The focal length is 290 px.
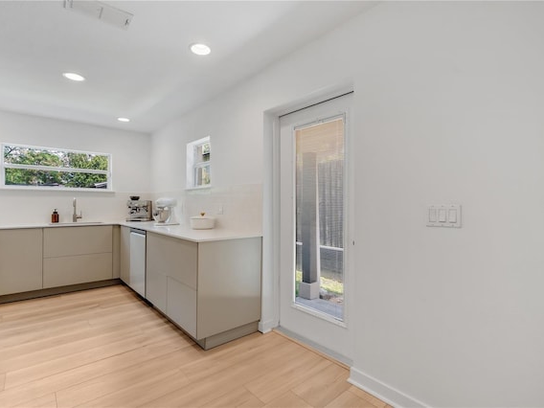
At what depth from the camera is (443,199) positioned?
4.83 ft

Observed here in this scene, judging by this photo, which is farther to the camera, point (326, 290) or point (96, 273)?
point (96, 273)

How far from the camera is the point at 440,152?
1.49 meters

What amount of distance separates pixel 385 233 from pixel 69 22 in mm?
2520

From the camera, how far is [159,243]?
2.84 metres

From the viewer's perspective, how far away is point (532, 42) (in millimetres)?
1218

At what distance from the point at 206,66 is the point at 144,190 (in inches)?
116

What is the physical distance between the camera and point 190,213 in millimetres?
3750

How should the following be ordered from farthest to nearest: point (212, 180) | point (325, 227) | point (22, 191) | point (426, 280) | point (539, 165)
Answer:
point (22, 191) > point (212, 180) > point (325, 227) > point (426, 280) > point (539, 165)

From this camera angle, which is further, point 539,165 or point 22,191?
point 22,191

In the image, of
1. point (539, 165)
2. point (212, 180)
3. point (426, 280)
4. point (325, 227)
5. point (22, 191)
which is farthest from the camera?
point (22, 191)

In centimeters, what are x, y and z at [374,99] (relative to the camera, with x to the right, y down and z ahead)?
(64, -65, 177)

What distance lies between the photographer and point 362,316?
1823 millimetres

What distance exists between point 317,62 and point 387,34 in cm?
54

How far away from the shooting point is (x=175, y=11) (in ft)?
6.00

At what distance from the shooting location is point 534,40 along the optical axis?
121cm

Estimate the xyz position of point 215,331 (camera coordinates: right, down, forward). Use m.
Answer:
(-0.46, 1.03, 2.29)

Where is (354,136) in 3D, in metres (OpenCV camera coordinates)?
(0.54, -0.44, 1.87)

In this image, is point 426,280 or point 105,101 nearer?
point 426,280

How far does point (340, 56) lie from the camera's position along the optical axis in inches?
77.7

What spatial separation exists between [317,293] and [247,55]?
80.6 inches

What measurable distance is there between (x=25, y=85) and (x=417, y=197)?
3847 mm

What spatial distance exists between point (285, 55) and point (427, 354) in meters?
2.32
